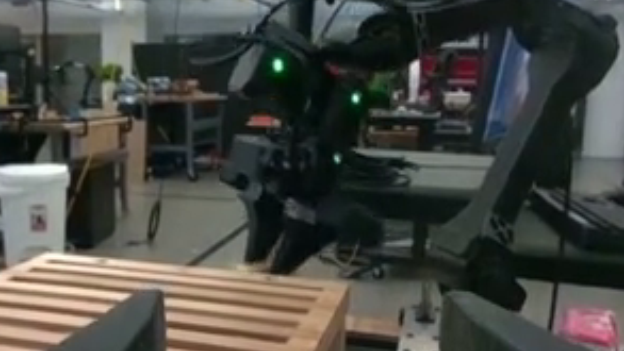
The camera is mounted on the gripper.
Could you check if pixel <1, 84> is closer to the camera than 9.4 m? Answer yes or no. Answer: yes
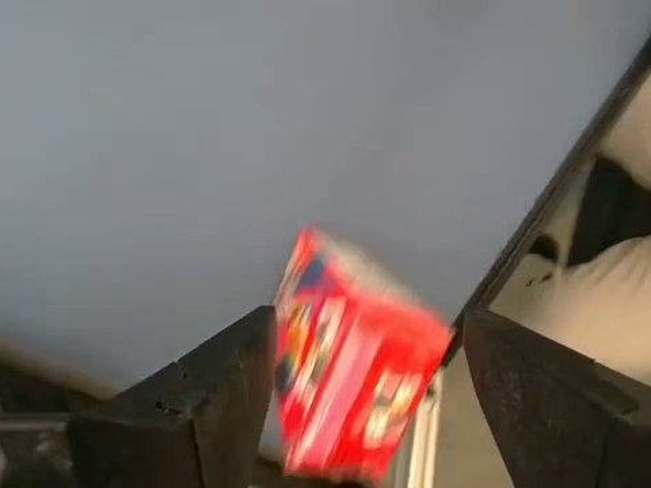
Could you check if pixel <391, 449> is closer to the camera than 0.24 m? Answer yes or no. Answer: yes
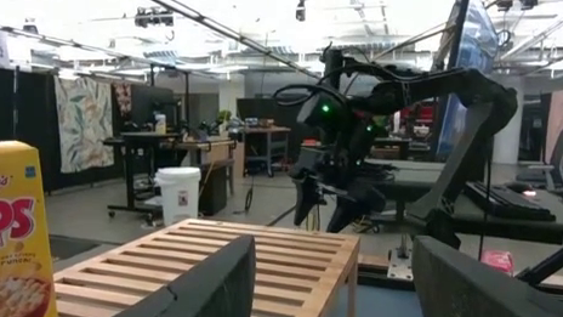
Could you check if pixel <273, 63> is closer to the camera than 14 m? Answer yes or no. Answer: yes
